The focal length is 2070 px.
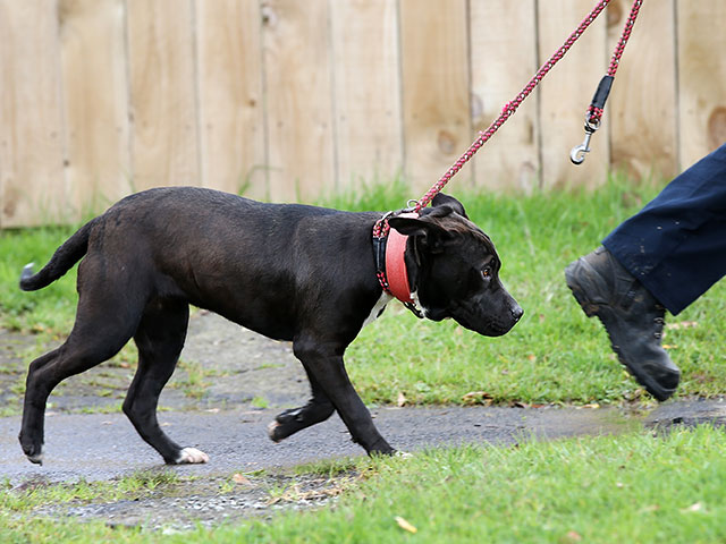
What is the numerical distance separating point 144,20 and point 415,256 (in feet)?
22.6

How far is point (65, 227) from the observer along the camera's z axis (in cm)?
1409

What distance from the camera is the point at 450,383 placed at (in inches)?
407

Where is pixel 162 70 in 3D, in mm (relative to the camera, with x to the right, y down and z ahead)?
(-1369, -1376, 14148)

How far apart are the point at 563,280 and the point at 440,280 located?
4.18 metres

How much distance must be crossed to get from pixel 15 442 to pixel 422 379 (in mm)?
2283

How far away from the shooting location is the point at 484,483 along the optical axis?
20.4 feet

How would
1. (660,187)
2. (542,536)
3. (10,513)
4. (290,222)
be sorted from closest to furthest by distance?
(542,536), (10,513), (290,222), (660,187)

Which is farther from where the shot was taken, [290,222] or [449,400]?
[449,400]

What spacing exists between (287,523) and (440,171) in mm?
8293

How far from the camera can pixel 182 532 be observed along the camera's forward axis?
242 inches

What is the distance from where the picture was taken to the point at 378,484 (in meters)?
6.67

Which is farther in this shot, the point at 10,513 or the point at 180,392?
the point at 180,392

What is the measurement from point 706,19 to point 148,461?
250 inches

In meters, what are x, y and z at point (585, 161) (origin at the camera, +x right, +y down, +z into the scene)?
(1.50, -0.75, 13.95)

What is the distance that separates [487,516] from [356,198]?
26.8 ft

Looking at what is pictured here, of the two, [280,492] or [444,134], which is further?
[444,134]

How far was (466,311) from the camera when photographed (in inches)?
314

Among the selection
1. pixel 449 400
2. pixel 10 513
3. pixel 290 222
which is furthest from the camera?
pixel 449 400

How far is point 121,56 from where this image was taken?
14180 millimetres

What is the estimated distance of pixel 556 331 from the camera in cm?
1105

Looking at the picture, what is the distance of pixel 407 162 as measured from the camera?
14.1 m

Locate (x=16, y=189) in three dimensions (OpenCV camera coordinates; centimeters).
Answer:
(-238, -56, 1420)
